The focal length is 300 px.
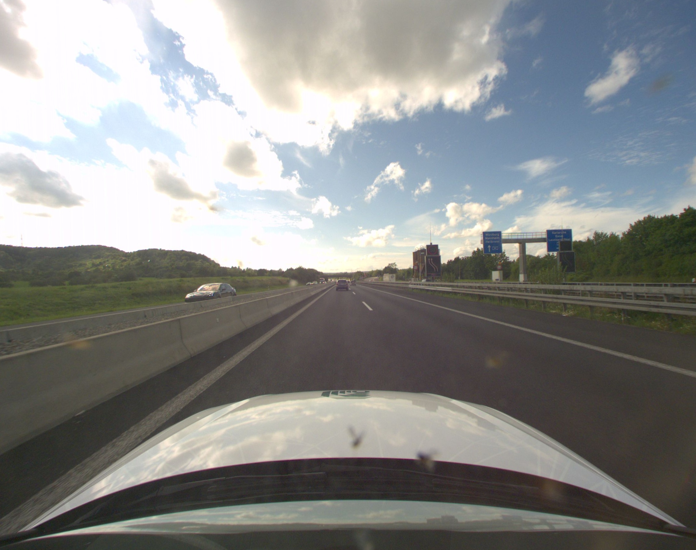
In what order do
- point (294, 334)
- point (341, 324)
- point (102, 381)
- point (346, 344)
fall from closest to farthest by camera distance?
1. point (102, 381)
2. point (346, 344)
3. point (294, 334)
4. point (341, 324)

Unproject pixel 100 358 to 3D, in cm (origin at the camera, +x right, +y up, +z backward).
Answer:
(-335, -111, -389)

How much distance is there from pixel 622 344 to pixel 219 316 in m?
9.55

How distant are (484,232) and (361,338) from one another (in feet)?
148

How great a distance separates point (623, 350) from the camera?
6080mm

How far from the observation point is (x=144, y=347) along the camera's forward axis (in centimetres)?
476

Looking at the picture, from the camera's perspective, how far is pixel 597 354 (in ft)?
19.0

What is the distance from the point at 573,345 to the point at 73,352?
897 cm

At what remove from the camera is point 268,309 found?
42.2ft

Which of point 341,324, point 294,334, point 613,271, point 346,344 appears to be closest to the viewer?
point 346,344

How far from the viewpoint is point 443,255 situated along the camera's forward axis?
113 ft

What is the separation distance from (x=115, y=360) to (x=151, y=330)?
0.87 meters

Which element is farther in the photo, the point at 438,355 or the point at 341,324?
the point at 341,324

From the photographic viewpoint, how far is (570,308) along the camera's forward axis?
13.7 meters

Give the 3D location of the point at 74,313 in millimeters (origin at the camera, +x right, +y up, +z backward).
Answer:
(-21255, -2959, -22362)

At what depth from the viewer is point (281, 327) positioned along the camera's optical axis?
966cm

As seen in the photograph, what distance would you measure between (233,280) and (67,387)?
72206mm

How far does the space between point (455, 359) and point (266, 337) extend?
491 centimetres

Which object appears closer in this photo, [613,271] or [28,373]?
[28,373]

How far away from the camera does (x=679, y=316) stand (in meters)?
9.87

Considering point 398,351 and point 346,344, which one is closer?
point 398,351

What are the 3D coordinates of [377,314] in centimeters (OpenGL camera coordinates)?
(129, -172, -1299)

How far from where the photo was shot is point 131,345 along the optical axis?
449cm
